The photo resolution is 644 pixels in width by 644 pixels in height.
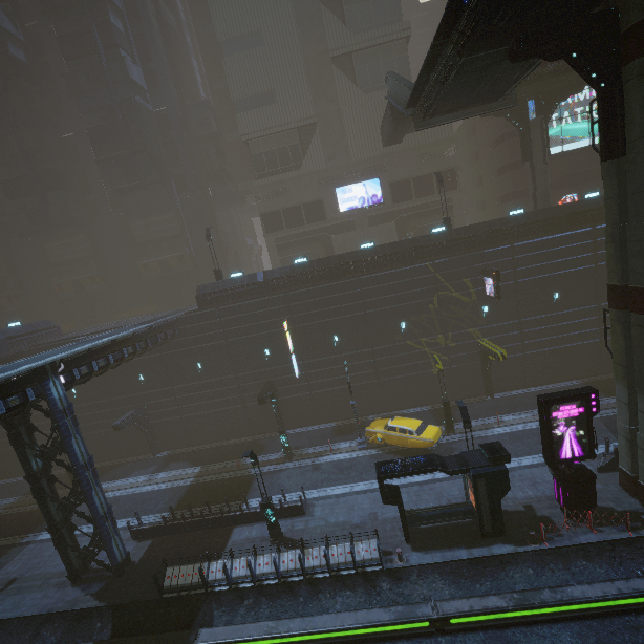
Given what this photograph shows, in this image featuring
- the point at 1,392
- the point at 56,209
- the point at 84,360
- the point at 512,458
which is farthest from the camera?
the point at 56,209

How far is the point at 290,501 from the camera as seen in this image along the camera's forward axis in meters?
20.7

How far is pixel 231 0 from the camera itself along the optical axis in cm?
3719

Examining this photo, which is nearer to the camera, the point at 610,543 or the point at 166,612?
the point at 610,543

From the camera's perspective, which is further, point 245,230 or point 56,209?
point 245,230

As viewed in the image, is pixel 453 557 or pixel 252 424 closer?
pixel 453 557

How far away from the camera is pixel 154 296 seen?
144ft

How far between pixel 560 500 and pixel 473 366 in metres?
13.3

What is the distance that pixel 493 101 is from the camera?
1821 cm

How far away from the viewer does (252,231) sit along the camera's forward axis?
6244cm

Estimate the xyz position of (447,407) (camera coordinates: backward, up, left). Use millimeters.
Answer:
(-23558, -6046, -8865)

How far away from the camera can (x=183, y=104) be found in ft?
138

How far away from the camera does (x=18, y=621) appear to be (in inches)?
662

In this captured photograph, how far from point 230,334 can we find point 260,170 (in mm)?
23011

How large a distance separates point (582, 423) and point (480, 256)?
14949 mm

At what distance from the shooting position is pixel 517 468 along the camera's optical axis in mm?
19141

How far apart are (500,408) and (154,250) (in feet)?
137

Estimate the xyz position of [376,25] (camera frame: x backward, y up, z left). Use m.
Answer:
(-37.23, 32.70, -6.00)

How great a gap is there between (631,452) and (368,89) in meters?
40.9

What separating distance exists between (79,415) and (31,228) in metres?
24.4

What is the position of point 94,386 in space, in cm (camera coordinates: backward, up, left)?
(-3058, -586, 2055)

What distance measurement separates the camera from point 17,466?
32.7 meters

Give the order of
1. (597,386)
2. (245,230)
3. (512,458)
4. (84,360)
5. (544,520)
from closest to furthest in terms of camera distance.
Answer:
(544,520)
(84,360)
(512,458)
(597,386)
(245,230)
